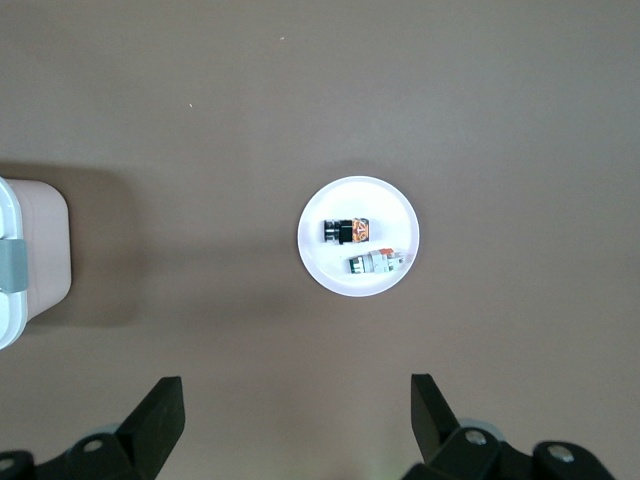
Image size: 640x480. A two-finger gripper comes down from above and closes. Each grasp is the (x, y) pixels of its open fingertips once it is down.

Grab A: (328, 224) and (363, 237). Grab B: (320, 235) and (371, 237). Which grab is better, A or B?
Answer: B

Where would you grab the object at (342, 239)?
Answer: [[345, 249], [346, 212]]

